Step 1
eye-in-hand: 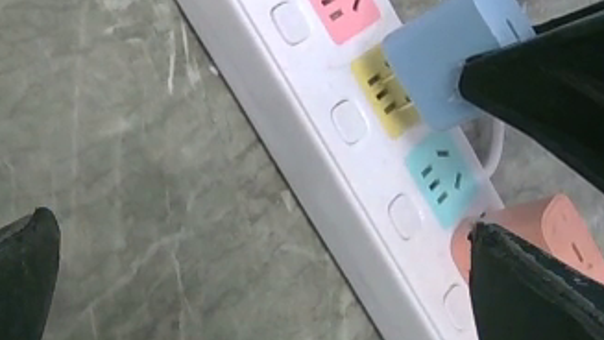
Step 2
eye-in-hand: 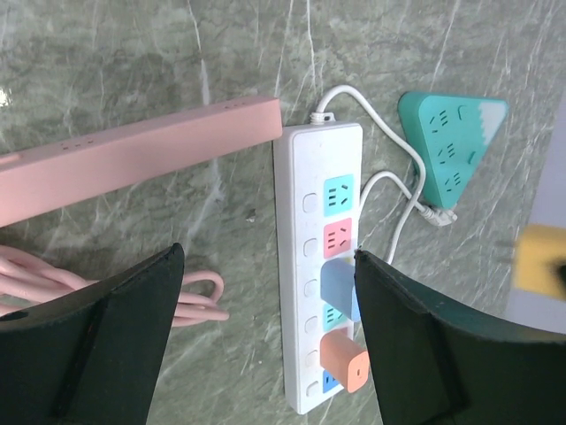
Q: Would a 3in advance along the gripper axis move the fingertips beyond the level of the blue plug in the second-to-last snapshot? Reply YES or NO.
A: NO
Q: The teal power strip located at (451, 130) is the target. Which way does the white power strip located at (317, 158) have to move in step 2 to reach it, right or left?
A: Right
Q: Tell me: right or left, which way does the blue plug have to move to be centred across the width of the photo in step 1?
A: Left
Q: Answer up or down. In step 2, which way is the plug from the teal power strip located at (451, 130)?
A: Down
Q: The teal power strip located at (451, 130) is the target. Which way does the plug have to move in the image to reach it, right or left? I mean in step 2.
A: Right
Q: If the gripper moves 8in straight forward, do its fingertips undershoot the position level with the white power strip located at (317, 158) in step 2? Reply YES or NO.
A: NO
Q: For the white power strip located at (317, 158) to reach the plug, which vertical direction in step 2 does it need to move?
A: Down
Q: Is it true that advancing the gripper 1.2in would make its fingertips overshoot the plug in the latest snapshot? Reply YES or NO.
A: NO
